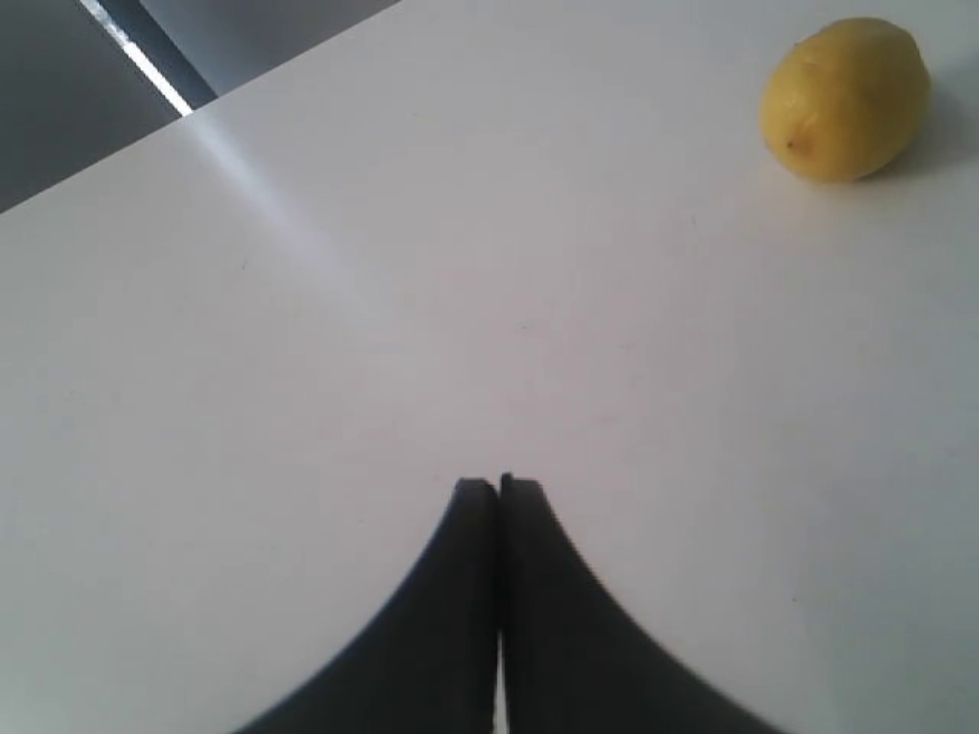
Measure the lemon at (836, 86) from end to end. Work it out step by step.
True size ≈ 5.6 cm
Edge pixels: (808, 39), (885, 167)
Apparent size = √((885 - 808)² + (167 - 39)²) = 149 px
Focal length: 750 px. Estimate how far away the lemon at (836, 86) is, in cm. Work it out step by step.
Distance = focal length × true size / apparent size = 750 × 5.6 / 149 = 28.2 cm
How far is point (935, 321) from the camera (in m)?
0.246
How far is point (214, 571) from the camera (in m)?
0.316
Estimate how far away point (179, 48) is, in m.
0.875
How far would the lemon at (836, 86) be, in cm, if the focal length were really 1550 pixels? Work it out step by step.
Distance = focal length × true size / apparent size = 1550 × 5.6 / 149 = 58.3 cm
